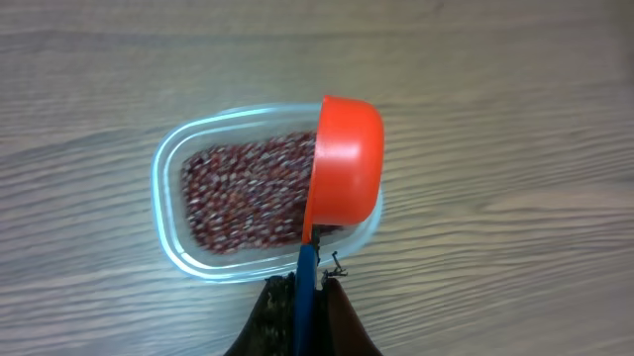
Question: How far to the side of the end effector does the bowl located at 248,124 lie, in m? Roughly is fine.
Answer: Should be 0.05m left.

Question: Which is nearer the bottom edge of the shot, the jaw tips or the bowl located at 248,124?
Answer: The jaw tips are closer to the bottom edge than the bowl located at 248,124.

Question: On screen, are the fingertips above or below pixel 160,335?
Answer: In the 2D image, the fingertips are above pixel 160,335.

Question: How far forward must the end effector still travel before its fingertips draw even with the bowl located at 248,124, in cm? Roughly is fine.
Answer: 16cm from the fingertips.

